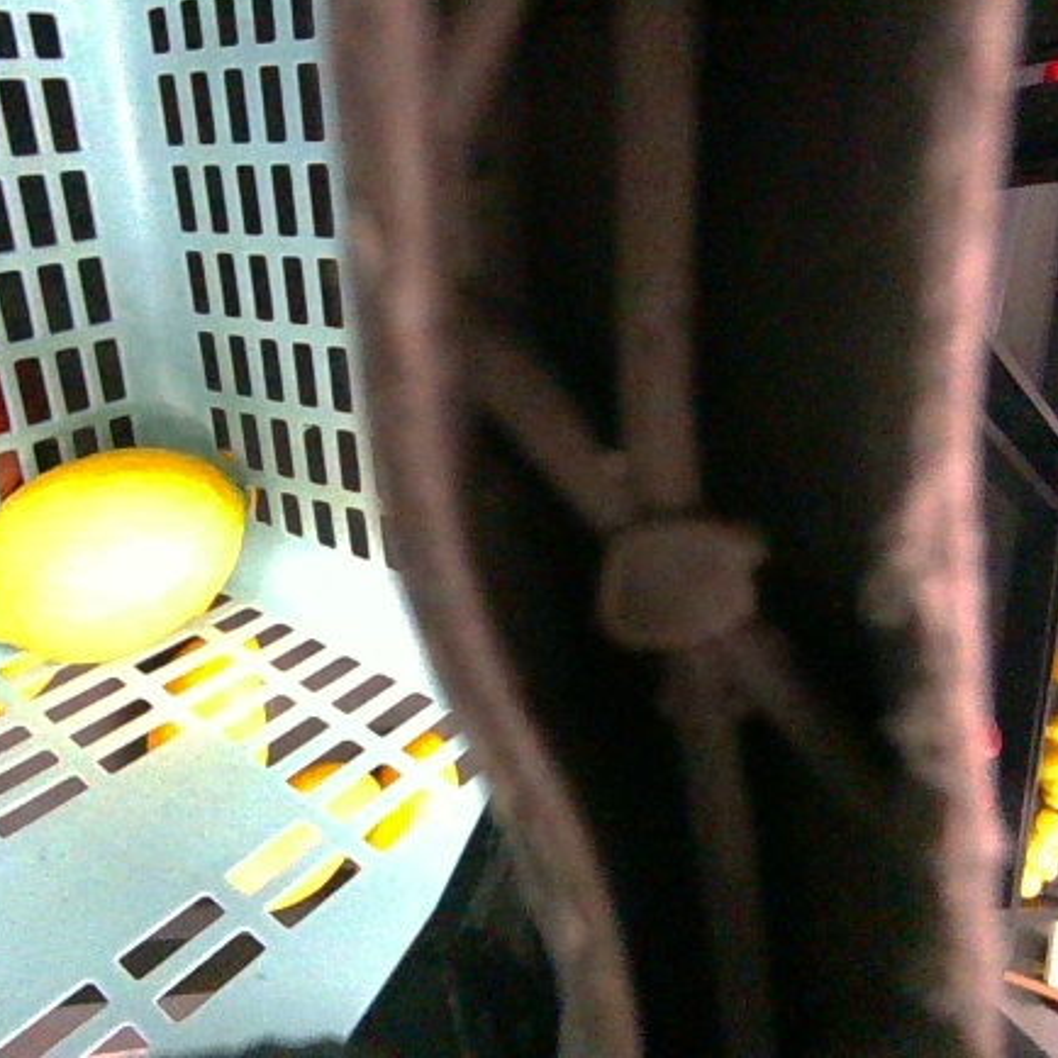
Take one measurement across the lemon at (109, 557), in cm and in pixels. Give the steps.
Real size ≈ 6.6 cm
Edges: (109, 452), (109, 661)
Apparent size = 661 - 452 = 209 px
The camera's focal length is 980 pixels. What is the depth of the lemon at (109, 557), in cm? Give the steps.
Distance = focal length * real size / apparent size = 980 * 6.6 / 209 = 30.9 cm
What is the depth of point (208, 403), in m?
0.330
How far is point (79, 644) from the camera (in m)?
0.296
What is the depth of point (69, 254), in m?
0.300
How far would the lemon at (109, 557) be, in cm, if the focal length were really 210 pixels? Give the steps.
Distance = focal length * real size / apparent size = 210 * 6.6 / 209 = 6.6 cm
